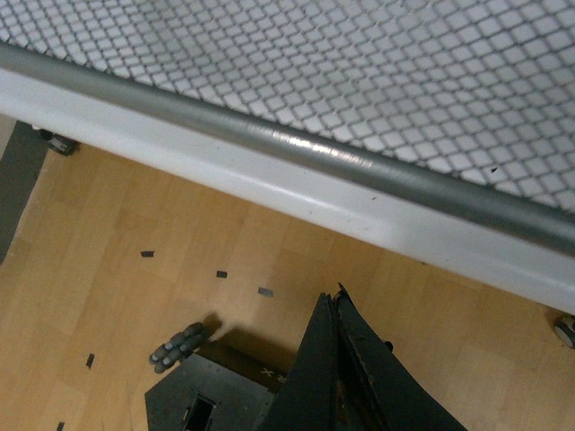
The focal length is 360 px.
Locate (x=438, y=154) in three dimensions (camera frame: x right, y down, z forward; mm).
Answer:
(64, -28, 151)

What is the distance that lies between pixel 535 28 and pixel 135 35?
18.7 cm

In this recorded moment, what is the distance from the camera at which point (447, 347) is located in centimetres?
80.1

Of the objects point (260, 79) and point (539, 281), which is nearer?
point (539, 281)

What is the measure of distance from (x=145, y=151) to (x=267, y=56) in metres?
0.078

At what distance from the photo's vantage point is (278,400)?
0.063 meters

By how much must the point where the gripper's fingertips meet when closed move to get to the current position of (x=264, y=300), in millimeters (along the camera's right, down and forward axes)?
(-66, 179, 797)

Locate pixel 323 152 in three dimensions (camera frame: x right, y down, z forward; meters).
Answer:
(0.016, -0.031, 0.164)

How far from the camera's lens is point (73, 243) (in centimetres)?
101.6

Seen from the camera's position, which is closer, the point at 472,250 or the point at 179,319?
the point at 472,250

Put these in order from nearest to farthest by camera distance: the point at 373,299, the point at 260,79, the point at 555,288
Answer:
the point at 555,288 → the point at 260,79 → the point at 373,299

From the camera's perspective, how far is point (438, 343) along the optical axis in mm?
806

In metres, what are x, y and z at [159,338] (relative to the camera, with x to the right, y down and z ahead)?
(-0.342, 0.318, 0.948)

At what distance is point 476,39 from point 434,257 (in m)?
0.094

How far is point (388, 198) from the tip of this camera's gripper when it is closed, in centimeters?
7.4

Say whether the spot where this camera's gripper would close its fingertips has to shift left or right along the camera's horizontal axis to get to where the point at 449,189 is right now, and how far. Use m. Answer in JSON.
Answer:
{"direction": "right", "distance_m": 0.060}

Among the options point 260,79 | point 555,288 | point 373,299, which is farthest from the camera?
point 373,299

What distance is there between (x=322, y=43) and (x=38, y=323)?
120.0cm

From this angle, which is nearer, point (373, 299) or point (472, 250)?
point (472, 250)

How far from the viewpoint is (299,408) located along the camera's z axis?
0.203ft

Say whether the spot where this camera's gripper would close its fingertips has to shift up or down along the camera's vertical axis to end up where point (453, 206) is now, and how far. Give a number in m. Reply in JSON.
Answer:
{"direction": "up", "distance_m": 0.028}

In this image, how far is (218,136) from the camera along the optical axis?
6.92 inches

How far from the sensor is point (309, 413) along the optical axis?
61 mm

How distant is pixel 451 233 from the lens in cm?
15.0

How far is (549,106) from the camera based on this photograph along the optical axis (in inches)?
5.59

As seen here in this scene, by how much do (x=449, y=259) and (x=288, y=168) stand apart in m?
0.081

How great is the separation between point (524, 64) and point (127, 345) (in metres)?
1.061
